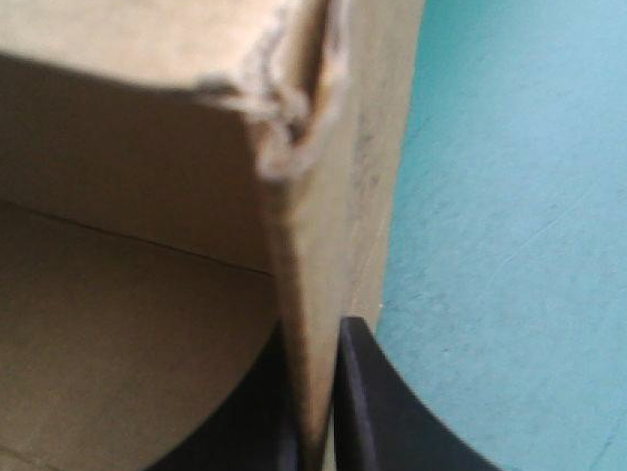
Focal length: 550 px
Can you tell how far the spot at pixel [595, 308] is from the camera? 9.6 in
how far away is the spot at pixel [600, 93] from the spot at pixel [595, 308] 5.1 in
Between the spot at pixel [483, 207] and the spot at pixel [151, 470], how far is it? 9.2 in
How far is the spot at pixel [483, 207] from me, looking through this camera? 10.7 in
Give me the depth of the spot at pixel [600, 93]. 11.9 in
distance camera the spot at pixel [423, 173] 11.1 in
